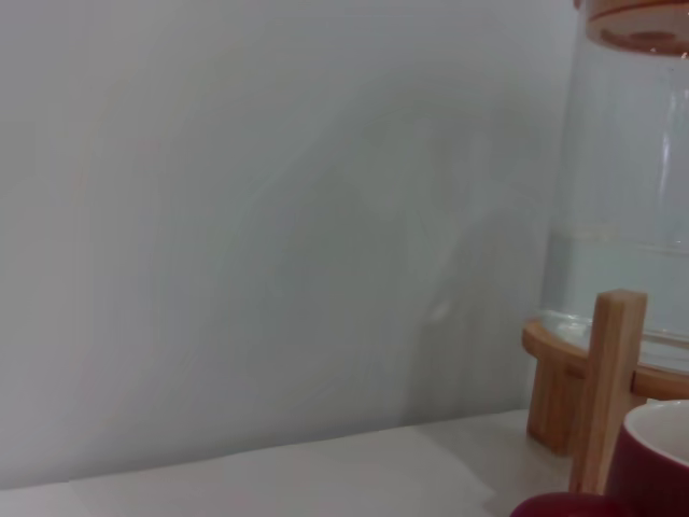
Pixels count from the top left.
<question>What's the depth to point 404,56?</question>
<answer>43.7cm</answer>
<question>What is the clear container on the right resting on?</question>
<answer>It is resting on a wooden stand.</answer>
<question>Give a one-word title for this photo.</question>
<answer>Dispenser</answer>
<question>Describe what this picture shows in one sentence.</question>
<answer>A clear container partly filled with liquid sits in a wooden stand on a white surface against a pale wall, with dark red items in the bottom right corner.</answer>
<question>Give the depth of point 459,67 relative to the camera.</question>
<answer>46.0cm</answer>
<question>Out of point 58,451 and point 528,116, which one is the farther away?</question>
<answer>point 528,116</answer>
<question>Can you tell if the stand leg at 608,389 is more than 60cm away from the camera?</question>
<answer>no</answer>
